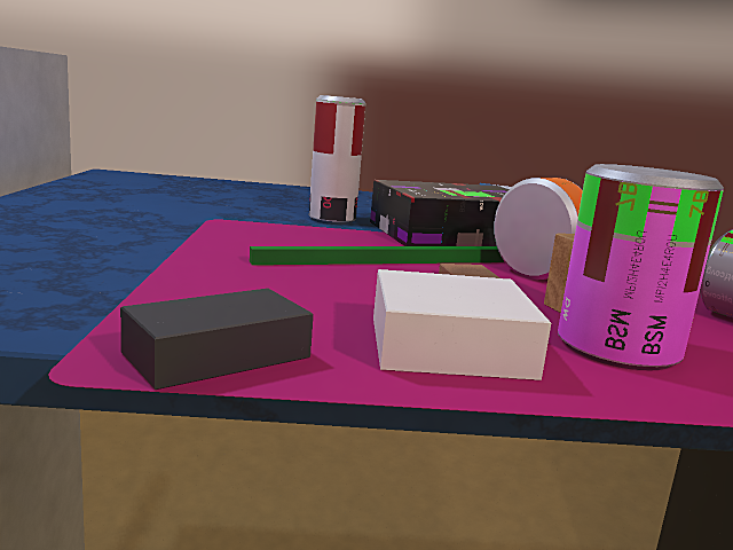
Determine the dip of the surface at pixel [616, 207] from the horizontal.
Around 90°.

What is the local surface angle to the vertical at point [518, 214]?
Around 0°.

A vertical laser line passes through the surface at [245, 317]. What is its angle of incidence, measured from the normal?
Around 2°.

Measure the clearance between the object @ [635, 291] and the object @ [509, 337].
Around 3 centimeters.

